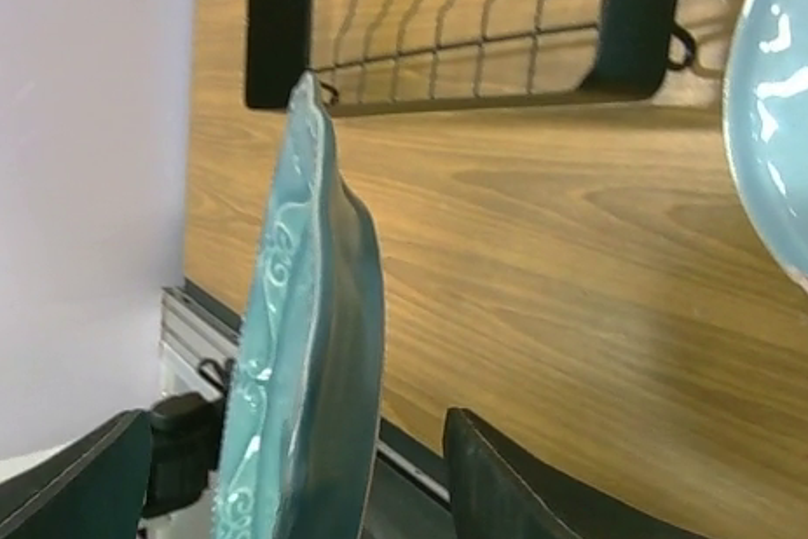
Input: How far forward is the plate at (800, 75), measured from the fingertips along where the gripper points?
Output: That'd be 153 mm.
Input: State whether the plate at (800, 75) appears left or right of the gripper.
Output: Looks like right.
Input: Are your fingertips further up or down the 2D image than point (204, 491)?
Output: In the 2D image, the fingertips appear further up.
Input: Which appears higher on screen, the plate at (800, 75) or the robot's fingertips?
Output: In the frame, the plate at (800, 75) appears higher than the robot's fingertips.
